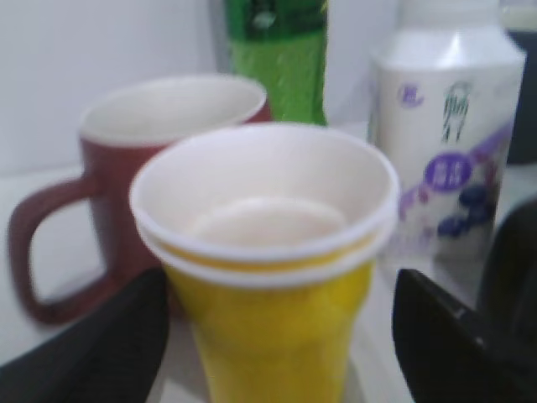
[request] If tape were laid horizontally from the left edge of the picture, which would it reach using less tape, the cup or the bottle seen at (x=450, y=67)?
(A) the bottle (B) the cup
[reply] (B) the cup
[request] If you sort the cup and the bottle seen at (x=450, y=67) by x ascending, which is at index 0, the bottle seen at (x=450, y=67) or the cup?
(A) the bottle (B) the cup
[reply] (B) the cup
